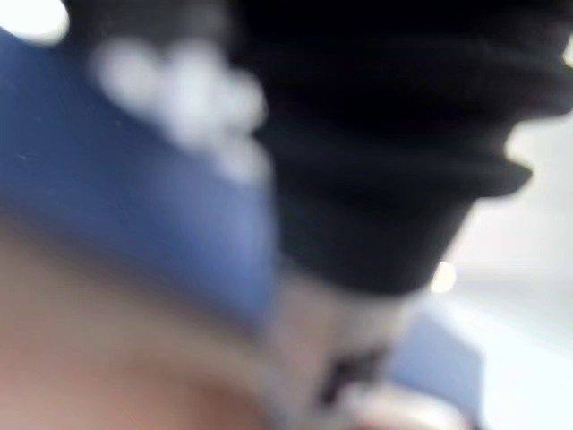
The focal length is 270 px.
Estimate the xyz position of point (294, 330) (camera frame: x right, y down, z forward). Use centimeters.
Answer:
(0.0, 2.7, 6.8)

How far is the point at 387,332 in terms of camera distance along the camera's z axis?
9.2cm

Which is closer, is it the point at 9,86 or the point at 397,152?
the point at 397,152

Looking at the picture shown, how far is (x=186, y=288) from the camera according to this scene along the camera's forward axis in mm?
93

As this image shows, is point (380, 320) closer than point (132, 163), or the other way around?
point (380, 320)

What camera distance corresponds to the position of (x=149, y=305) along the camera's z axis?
8.5cm

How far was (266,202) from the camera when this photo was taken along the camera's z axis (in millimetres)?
88

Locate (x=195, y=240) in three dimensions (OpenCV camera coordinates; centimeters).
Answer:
(-3.7, 0.6, 10.2)

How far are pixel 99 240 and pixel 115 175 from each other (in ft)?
0.08

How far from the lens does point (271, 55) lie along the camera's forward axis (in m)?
0.06

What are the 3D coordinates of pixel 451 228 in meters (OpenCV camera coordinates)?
(0.031, 0.001, 0.054)

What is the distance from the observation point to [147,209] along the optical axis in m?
0.10

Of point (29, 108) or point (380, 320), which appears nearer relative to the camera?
point (380, 320)

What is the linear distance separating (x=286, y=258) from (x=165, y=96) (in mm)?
72

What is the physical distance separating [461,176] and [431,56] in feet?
0.08

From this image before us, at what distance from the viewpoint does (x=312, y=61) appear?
0.06 meters

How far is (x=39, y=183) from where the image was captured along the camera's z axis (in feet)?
0.29

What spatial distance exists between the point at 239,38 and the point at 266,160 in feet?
0.09

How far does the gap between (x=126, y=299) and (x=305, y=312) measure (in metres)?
0.06

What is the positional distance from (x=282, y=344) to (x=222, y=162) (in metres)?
0.08

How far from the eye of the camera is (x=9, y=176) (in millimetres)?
85
